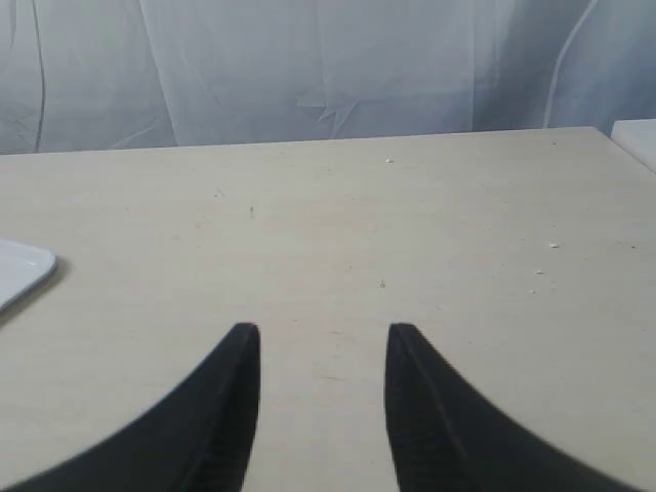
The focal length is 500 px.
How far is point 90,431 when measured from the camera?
30.8 centimetres

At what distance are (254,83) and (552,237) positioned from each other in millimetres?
506

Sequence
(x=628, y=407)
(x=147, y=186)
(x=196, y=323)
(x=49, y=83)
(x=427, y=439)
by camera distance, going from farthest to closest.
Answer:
1. (x=49, y=83)
2. (x=147, y=186)
3. (x=196, y=323)
4. (x=628, y=407)
5. (x=427, y=439)

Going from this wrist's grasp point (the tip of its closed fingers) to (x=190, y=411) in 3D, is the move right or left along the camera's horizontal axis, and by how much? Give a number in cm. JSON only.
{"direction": "left", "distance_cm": 2.0}

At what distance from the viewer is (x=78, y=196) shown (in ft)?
1.94

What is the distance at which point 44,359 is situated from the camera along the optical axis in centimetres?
35.8

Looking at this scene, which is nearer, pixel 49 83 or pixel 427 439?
pixel 427 439

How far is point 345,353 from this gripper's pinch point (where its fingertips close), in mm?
248

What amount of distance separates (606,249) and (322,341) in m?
0.27

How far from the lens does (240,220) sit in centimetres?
52.9

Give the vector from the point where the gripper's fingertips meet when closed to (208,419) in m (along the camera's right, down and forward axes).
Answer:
(-0.017, -0.003, -0.044)

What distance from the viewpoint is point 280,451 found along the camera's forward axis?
0.971 ft

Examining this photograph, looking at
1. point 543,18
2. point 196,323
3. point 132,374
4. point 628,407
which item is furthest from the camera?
point 543,18

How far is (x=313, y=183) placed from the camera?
0.59 m

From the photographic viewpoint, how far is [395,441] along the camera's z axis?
108mm

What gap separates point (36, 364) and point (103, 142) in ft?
1.97

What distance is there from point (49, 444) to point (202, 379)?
0.905ft

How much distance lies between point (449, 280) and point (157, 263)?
0.858 ft

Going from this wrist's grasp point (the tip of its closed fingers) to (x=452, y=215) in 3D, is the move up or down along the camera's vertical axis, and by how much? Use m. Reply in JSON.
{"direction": "up", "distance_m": 0.040}

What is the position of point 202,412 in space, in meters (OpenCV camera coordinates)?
(-0.019, 0.029, 0.078)

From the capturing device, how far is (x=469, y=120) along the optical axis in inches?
31.74

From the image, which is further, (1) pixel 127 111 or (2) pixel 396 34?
(1) pixel 127 111

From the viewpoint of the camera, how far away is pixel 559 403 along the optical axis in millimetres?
315

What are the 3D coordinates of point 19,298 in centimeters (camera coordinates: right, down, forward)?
(-25.1, 6.1, 41.8)

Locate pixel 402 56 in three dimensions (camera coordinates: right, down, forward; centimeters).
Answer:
(11.3, -24.8, 75.2)

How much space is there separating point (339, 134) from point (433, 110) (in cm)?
15.3

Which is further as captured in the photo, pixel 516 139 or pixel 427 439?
pixel 516 139
